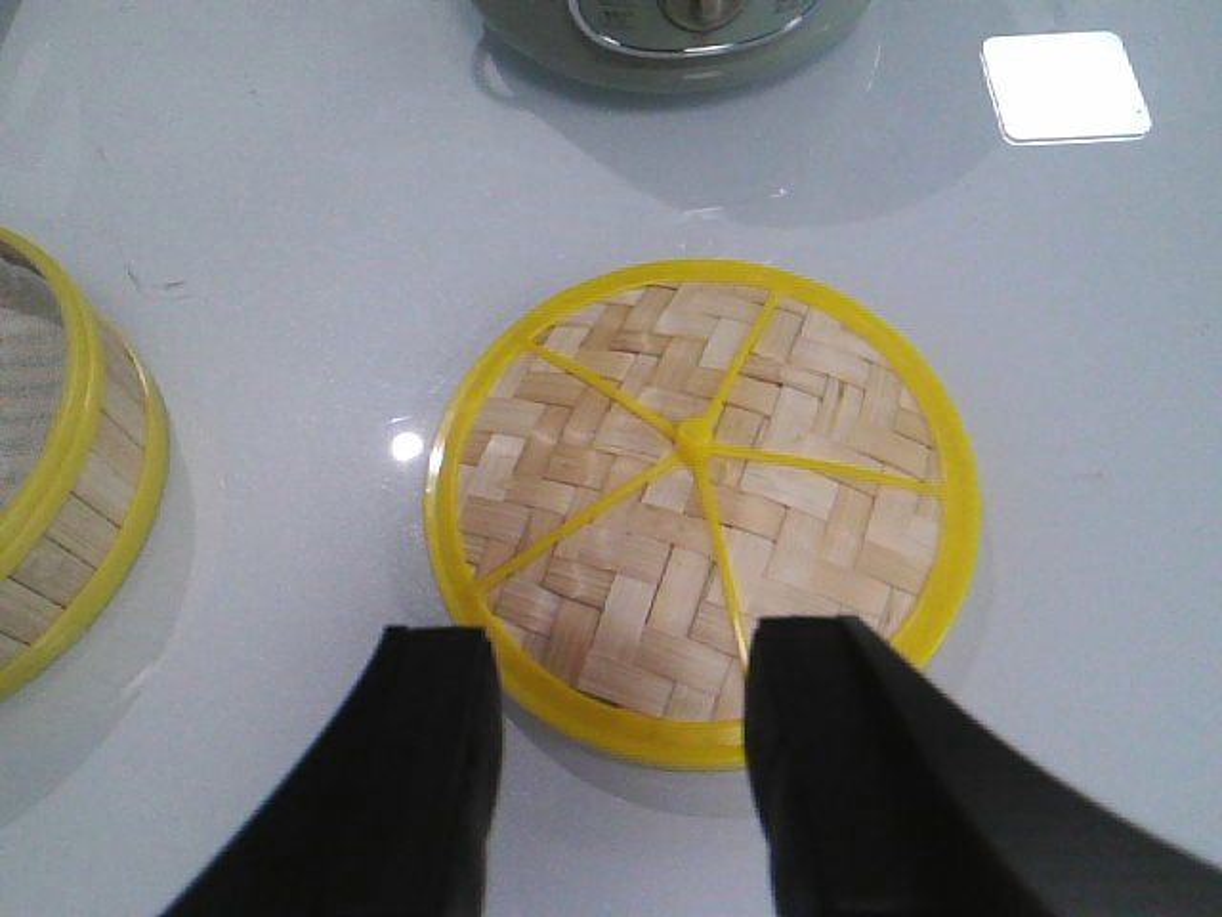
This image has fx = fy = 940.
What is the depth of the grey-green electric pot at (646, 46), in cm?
48.6
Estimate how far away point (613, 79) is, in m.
0.48
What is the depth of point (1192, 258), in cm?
44.0
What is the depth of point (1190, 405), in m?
0.40
